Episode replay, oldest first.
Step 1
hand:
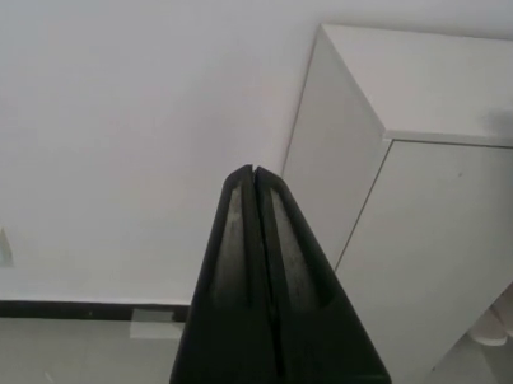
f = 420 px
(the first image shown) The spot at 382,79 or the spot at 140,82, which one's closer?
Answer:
the spot at 382,79
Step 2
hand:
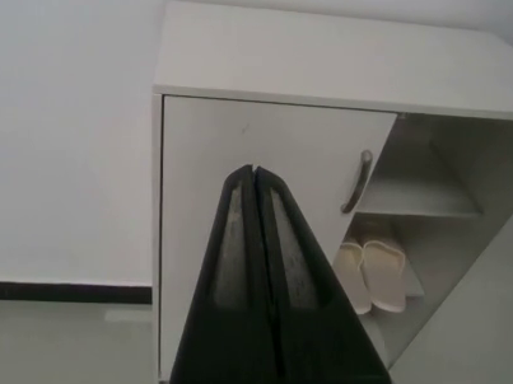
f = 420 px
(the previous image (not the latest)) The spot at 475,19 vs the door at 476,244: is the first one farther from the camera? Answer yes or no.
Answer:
yes
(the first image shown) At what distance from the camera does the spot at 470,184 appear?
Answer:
about 37.0 centimetres
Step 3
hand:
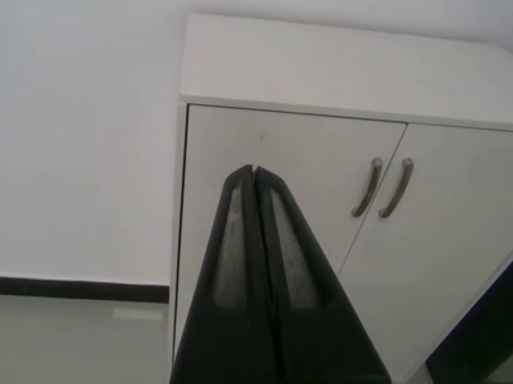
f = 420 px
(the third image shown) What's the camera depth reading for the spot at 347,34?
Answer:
about 56.6 centimetres
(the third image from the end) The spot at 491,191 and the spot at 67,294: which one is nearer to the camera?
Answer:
the spot at 491,191
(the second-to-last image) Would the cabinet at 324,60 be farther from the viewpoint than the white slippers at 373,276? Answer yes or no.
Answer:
no
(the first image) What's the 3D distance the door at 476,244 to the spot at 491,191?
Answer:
about 7.5 centimetres
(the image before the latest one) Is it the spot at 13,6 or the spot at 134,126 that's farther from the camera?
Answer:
the spot at 134,126
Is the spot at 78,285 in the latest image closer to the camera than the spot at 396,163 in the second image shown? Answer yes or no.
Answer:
no
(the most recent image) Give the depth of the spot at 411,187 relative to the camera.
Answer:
about 47.2 centimetres
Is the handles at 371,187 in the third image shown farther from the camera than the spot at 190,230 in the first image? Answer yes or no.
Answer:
no
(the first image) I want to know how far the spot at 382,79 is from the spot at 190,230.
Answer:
about 43.1 centimetres
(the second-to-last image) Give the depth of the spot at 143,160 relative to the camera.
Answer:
about 67.7 centimetres
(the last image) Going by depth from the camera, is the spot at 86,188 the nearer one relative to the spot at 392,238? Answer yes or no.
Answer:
no
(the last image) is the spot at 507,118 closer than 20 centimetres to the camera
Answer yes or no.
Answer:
no
